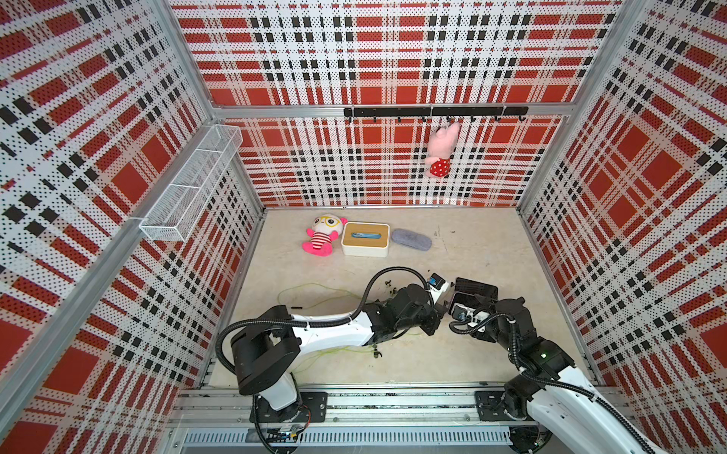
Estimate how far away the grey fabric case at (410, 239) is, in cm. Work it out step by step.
Physical size ≈ 16.3 cm
Edges: (390, 234), (431, 244)
Size in pixels = √((431 - 390)² + (244 - 234)²) = 42 px
Focal length ≈ 280 px
Depth = focal length × physical size / size in pixels = 280 × 16.3 / 42 = 108.7 cm
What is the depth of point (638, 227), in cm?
71.3
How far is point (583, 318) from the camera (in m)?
0.917
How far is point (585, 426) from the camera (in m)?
0.499
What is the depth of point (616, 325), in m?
0.788
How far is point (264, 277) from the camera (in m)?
1.034
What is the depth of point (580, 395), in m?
0.499
